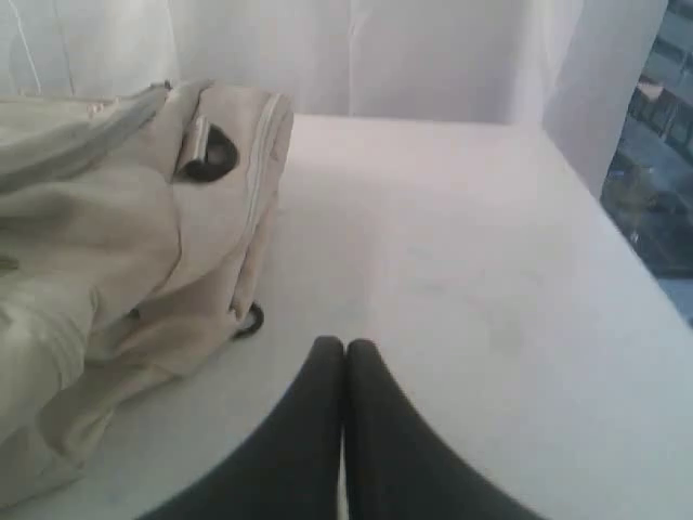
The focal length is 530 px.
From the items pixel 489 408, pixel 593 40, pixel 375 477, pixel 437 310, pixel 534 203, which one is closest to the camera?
pixel 375 477

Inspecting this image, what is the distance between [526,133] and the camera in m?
0.747

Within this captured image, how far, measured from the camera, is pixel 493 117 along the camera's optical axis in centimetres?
76.5

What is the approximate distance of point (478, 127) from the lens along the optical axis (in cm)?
75.7

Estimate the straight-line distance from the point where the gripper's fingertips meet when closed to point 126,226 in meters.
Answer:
0.162

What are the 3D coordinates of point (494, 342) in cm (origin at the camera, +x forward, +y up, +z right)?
(38.6, -7.7, 10.7)

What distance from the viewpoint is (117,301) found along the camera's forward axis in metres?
0.250

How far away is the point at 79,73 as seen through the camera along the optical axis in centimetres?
76.5

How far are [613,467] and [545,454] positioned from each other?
3.8cm

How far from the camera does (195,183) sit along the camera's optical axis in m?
0.289

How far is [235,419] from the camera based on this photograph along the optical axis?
0.318 meters

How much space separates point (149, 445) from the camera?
30.1 cm

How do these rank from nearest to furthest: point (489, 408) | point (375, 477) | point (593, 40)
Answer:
point (375, 477)
point (489, 408)
point (593, 40)

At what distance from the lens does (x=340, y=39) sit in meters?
0.717

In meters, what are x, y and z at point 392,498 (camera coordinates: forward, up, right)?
(0.063, -0.031, 0.005)

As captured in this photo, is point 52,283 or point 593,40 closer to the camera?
point 52,283

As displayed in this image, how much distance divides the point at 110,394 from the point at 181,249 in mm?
106

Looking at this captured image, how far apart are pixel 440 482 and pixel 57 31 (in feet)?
2.778

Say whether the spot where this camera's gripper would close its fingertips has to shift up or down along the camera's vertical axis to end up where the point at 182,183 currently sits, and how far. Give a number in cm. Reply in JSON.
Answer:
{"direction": "up", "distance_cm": 6.0}

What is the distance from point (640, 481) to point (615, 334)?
126mm

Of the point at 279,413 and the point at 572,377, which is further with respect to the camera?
the point at 572,377

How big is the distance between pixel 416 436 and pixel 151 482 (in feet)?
0.831

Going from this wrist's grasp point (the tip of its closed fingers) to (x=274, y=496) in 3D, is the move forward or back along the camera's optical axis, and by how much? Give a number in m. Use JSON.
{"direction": "back", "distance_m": 0.058}

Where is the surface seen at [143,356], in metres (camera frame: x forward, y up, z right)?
(0.317, -0.071, -0.119)

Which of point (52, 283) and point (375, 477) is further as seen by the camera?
point (52, 283)

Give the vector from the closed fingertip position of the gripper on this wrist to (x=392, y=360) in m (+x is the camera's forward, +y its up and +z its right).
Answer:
(0.246, -0.053, 0.033)

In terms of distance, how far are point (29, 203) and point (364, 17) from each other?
0.568 m
